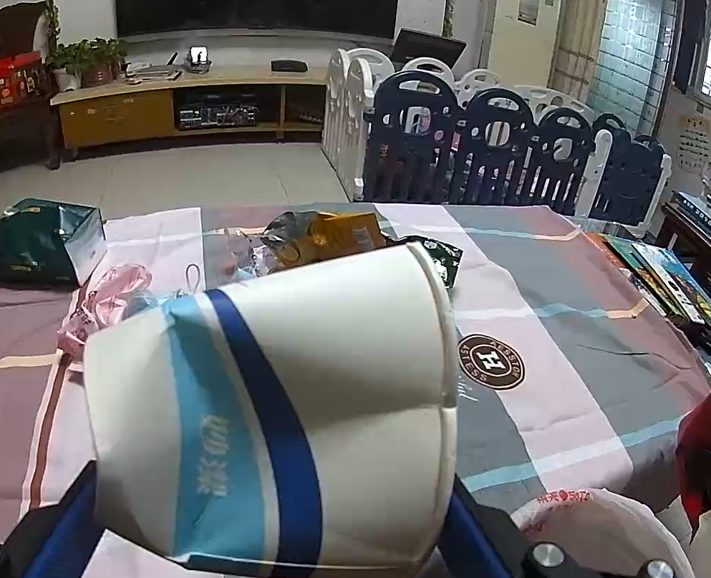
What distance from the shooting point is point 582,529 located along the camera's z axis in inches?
13.08

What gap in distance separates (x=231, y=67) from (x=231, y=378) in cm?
268.5

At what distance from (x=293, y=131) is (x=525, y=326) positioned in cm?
224.9

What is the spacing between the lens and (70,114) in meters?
1.829

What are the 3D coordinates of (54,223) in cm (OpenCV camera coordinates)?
(-34.4, -9.0, 42.5)

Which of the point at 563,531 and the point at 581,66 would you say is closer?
the point at 563,531

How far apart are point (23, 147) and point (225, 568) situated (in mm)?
3005

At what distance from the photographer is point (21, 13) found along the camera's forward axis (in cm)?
167.2

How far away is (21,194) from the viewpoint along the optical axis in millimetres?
1697

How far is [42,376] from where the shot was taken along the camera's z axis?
1.102 ft

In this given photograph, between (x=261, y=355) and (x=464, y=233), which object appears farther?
(x=464, y=233)

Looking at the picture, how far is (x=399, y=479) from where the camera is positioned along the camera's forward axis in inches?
3.61

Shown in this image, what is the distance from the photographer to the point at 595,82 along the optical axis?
8.447 ft

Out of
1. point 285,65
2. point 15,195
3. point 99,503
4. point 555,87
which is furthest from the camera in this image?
point 555,87

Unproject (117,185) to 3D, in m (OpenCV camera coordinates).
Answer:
(-1.072, -0.513, 1.789)

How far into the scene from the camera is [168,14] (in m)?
2.052

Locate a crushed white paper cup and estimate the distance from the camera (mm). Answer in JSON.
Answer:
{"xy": [276, 426], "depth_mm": 91}

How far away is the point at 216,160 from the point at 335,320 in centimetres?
222.3
